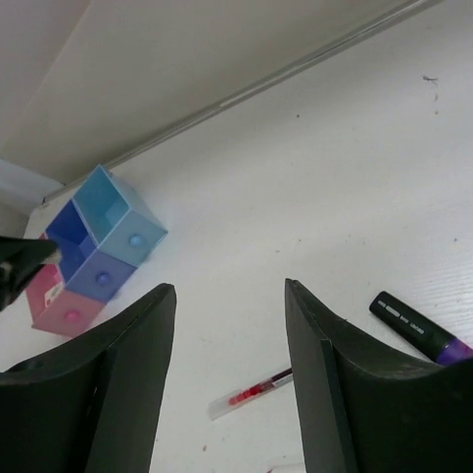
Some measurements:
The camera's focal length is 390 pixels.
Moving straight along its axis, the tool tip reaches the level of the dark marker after 6 centimeters.
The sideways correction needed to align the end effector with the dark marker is 16 centimeters right.
